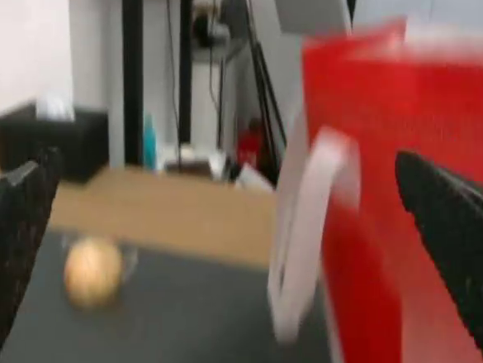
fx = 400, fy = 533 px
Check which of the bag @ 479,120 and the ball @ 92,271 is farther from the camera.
the ball
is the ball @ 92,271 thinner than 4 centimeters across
No
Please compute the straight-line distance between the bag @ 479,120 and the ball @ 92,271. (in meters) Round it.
Best guess: 0.44 meters.
